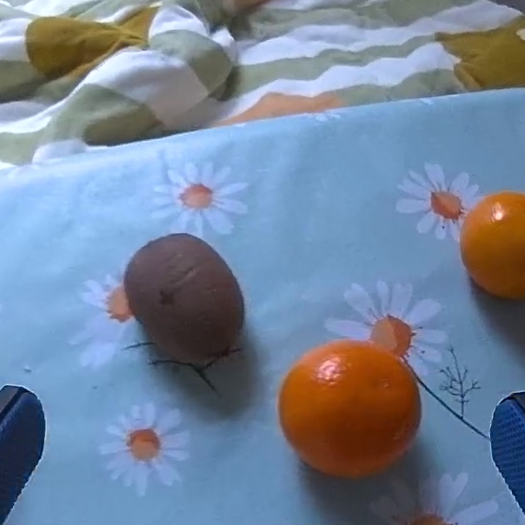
If you counted objects on each side of the photo's vertical midline, which side's count, right or left, would include the big orange located at (348, 400)?
[1] left
[2] right
2
Which way does the big orange located at (348, 400) travel if it's shoved inward, toward the photo's middle, left or right?
[1] right
[2] left
2
